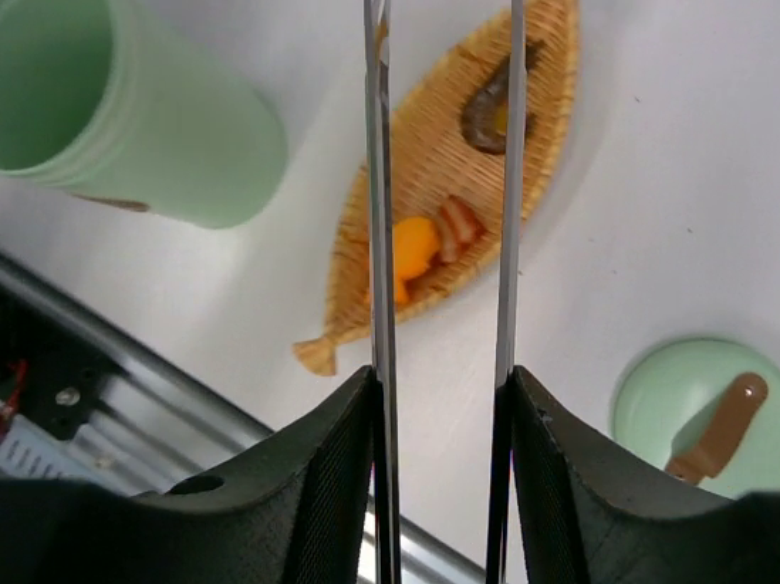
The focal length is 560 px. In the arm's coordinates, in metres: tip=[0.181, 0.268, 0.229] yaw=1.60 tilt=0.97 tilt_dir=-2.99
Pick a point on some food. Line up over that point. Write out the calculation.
Food: pixel (485, 115)
Going straight down, the gripper lands at: (504, 356)
Offset right in the image: about -0.010 m
Offset up in the image: about 0.151 m
Image right, in the arm's axes = (cos(yaw), sin(yaw)) = (cos(1.60), sin(1.60)) = (-0.029, 1.000)
Image up, in the arm's axes = (-sin(yaw), cos(yaw)) = (-1.000, -0.029)
Move = offset right * image right + offset up * image up = -0.010 * (-0.029, 1.000) + 0.151 * (-1.000, -0.029) = (-0.151, -0.014) m
Goal = tip + move = (0.181, 0.268) + (-0.151, -0.014) = (0.030, 0.254) m
Length of the move = sqrt((-0.151)^2 + (-0.014)^2) = 0.152 m
Already lined up (within 0.02 m)? 0.152 >= 0.02, so no
